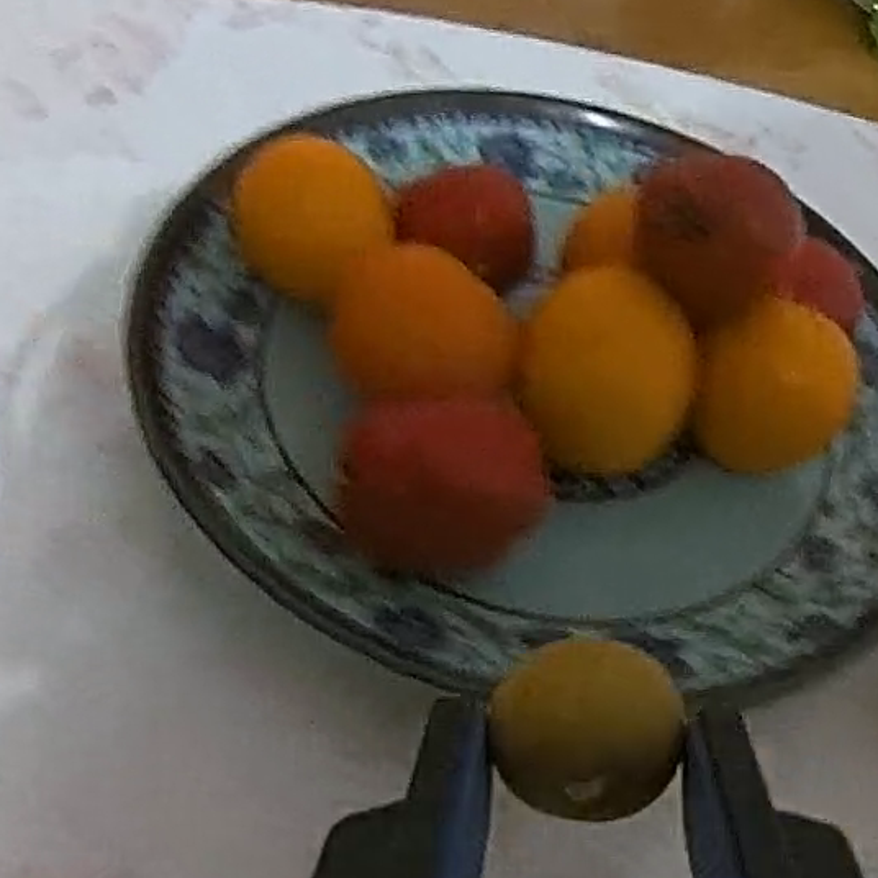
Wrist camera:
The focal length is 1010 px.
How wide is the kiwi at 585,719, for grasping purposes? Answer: 2.3 centimeters.
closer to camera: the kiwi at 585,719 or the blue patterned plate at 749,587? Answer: The kiwi.
